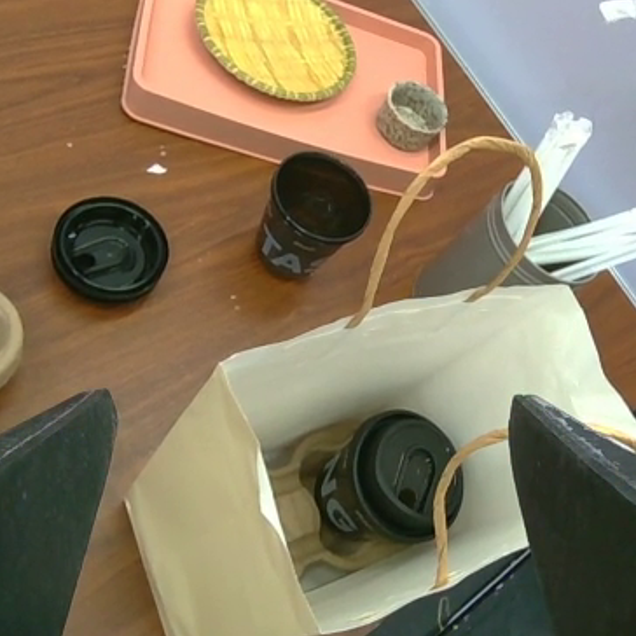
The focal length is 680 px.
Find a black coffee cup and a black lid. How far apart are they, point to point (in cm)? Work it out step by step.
Black coffee cup: at (376, 490), depth ≈ 43.4 cm
Black lid: at (109, 241), depth ≈ 55.9 cm
Gap in the image plane ≈ 27.2 cm
Depth gap = 55.9 - 43.4 = 12.5 cm
Distance = √(gap in the image plane² + depth gap²) = √(27.2² + 12.5²) = 29.9 cm
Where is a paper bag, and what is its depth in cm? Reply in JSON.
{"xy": [449, 359], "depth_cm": 44.6}
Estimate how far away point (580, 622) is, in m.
0.105
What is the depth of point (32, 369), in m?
0.508
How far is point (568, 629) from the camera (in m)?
0.110
